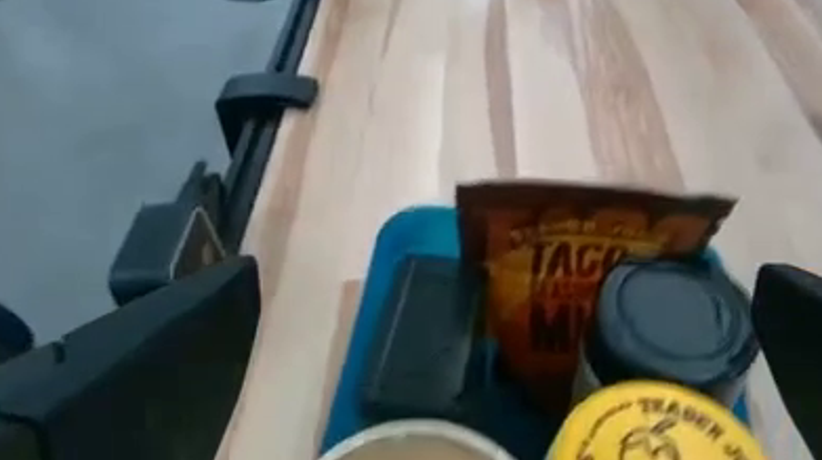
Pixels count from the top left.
**Question:** Does the taco seasoning packet at column 547, row 232 appear somewhere other than right of the photo's centre?
**Answer:** No

**Question:** To keep the black-lidded jar at column 669, row 328 in view, which half of the photo should you cover, the left or right?
**Answer:** Left

**Question:** Which direction, left or right, do you sweep the black-lidded jar at column 669, row 328 to get it farther from the gripper, as the camera sees it?
**Answer:** Right

**Question:** Using top-left origin pixel coordinates, which of the black-lidded jar at column 669, row 328 or the taco seasoning packet at column 547, row 232 has the maximum vertical coordinate?
**Answer:** The black-lidded jar

